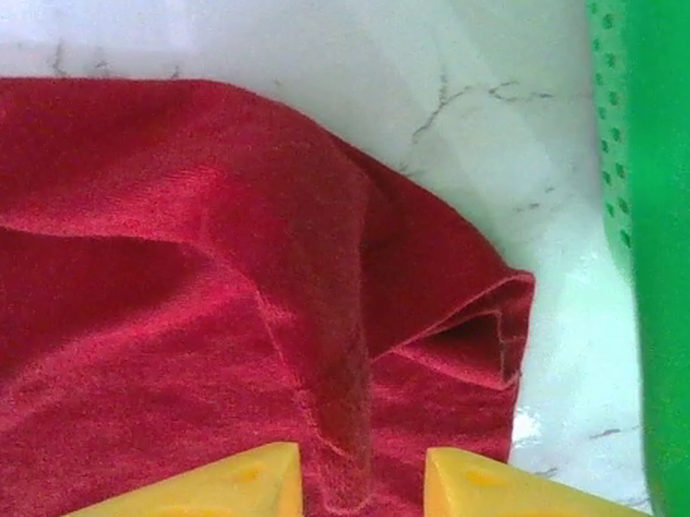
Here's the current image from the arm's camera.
Estimate the camera's range to point (54, 20). Answer: ~13.7 centimeters
distance from camera to point (411, 222)? Answer: ~14.8 centimeters
is point (185, 162) more distant from the lens than point (81, 351) Answer: no
